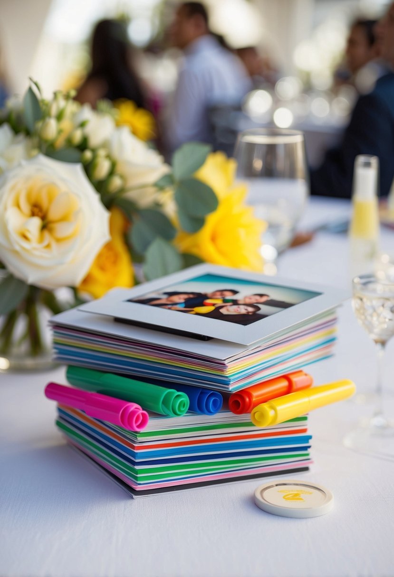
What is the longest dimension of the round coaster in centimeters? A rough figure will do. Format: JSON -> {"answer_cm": 5}
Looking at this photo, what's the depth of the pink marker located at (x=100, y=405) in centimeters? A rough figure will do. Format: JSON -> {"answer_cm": 70}
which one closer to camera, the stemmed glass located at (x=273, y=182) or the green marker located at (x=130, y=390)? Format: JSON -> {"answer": "green marker"}
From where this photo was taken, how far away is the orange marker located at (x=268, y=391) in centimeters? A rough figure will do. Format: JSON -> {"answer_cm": 72}
